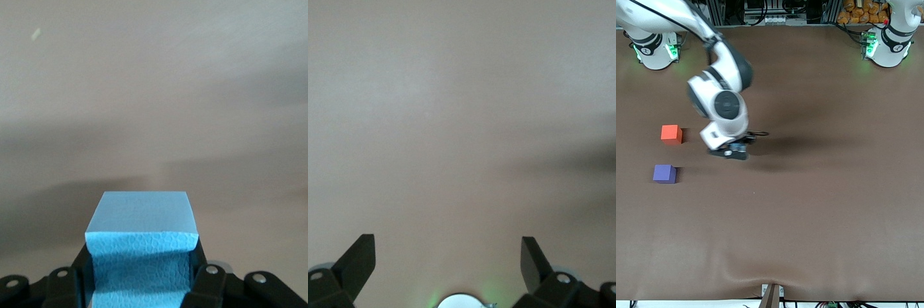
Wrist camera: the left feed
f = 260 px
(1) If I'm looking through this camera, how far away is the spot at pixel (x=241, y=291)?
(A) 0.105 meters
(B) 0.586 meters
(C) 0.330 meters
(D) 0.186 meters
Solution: A
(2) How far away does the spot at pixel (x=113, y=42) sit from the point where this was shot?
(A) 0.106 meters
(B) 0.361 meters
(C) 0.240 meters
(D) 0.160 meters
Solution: C
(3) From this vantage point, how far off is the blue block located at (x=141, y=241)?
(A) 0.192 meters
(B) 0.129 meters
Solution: B
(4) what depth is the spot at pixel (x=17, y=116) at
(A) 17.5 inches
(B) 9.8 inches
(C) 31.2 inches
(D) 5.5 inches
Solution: B
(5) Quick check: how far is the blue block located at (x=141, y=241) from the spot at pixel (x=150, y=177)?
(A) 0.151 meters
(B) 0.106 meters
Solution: A
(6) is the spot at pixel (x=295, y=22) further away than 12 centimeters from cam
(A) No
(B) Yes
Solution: B
